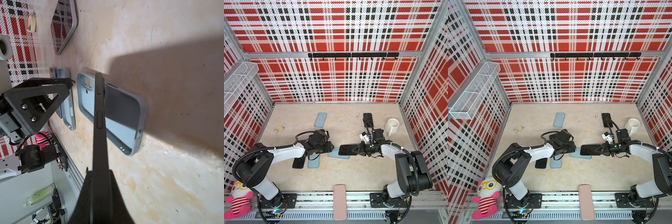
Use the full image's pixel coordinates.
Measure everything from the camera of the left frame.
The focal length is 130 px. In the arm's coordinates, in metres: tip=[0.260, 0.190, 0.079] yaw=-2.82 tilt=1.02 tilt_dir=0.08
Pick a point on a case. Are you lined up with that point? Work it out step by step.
Case: at (122, 120)
Going straight down, the gripper lands at: (154, 150)
Gap right in the picture ≈ -0.043 m
Gap up in the picture ≈ 0.021 m
Picture right, in the arm's axes = (cos(yaw), sin(yaw)) = (cos(-2.82), sin(-2.82)) = (-0.949, -0.316)
Picture up, in the arm's axes = (-sin(yaw), cos(yaw)) = (0.316, -0.949)
Move = gap right × picture right + gap up × picture up = -0.043 × (-0.949, -0.316) + 0.021 × (0.316, -0.949) = (0.047, -0.006) m
Goal = tip + move = (0.260, 0.190) + (0.047, -0.006) = (0.307, 0.184) m
Length of the move = √(0.047² + (-0.006)²) = 0.047 m
Lined up (within 0.02 m)? 0.047 ≥ 0.02, so no
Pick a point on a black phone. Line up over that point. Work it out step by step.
Black phone: at (99, 116)
Going straight down, the gripper lands at: (154, 150)
Gap right in the picture ≈ -0.006 m
Gap up in the picture ≈ 0.045 m
Picture right, in the arm's axes = (cos(yaw), sin(yaw)) = (cos(-2.82), sin(-2.82)) = (-0.949, -0.316)
Picture up, in the arm's axes = (-sin(yaw), cos(yaw)) = (0.316, -0.949)
Move = gap right × picture right + gap up × picture up = -0.006 × (-0.949, -0.316) + 0.045 × (0.316, -0.949) = (0.020, -0.041) m
Goal = tip + move = (0.260, 0.190) + (0.020, -0.041) = (0.280, 0.149) m
Length of the move = √(0.020² + (-0.041)²) = 0.046 m
Lined up before moving (within 0.02 m)? 0.046 ≥ 0.02, so no
